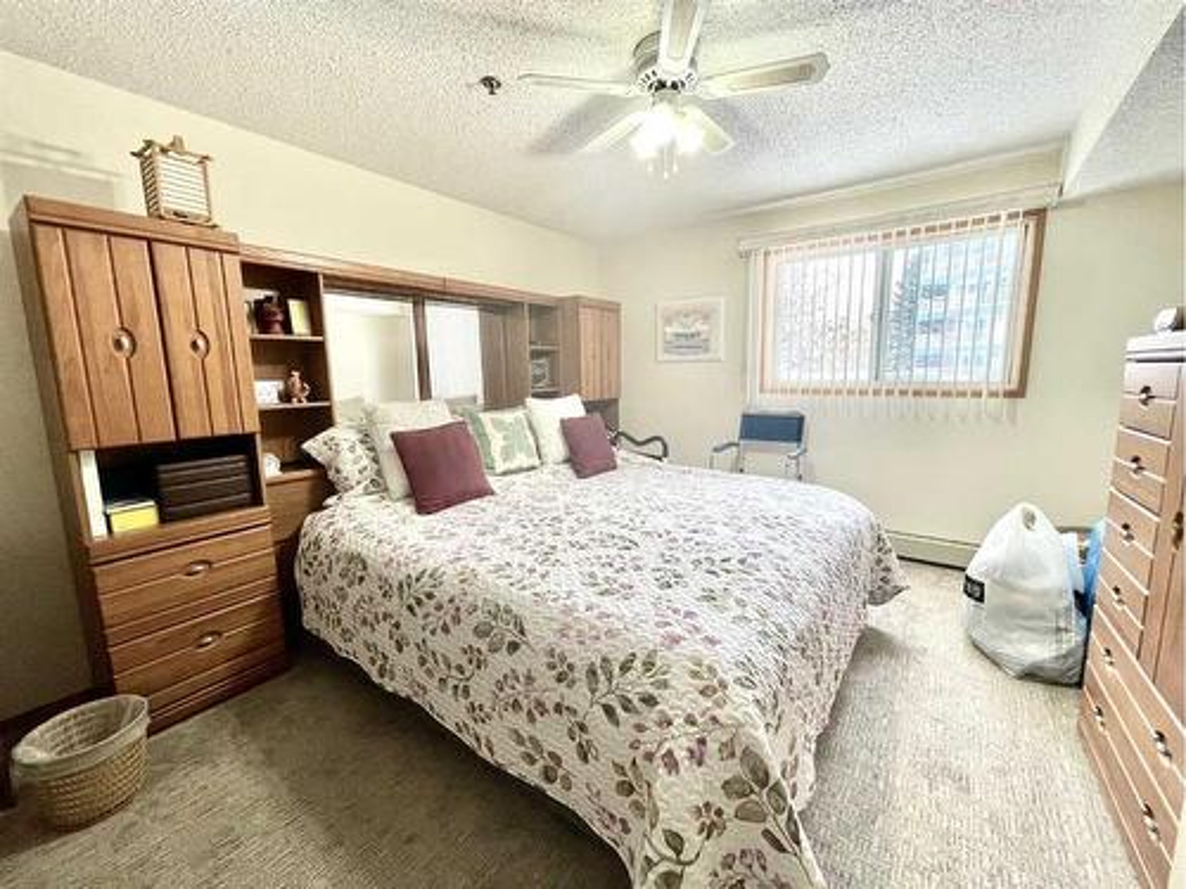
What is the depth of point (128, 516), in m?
1.705
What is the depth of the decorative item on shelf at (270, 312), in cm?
220.7
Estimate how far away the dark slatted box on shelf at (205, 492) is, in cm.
183.9
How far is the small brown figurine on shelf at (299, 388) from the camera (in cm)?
230.5
